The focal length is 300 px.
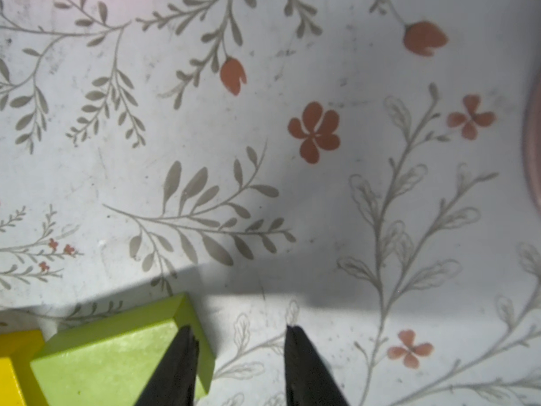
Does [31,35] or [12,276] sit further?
[12,276]

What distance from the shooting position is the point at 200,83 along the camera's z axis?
0.095m

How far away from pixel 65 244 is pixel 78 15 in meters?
0.077

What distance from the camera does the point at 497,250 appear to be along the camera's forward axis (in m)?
0.109

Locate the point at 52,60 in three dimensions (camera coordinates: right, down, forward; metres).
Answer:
(-0.075, -0.045, 0.092)

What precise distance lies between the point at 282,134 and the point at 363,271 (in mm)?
54

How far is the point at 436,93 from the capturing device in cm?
9.6

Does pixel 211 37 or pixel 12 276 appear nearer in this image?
pixel 211 37

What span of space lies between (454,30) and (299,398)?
0.106 metres

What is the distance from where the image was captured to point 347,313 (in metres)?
0.115

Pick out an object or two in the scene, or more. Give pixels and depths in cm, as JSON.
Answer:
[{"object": "lime green block", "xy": [115, 372], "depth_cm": 10.6}]

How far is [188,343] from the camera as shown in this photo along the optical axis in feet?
0.288

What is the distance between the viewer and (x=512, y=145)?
0.327 feet

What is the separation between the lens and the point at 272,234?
10.9cm

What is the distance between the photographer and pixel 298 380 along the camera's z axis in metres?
0.080

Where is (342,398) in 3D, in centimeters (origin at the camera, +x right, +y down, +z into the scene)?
(1.5, 4.0, 7.2)

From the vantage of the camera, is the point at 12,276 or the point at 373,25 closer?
the point at 373,25

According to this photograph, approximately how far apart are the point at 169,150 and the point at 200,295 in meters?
0.052
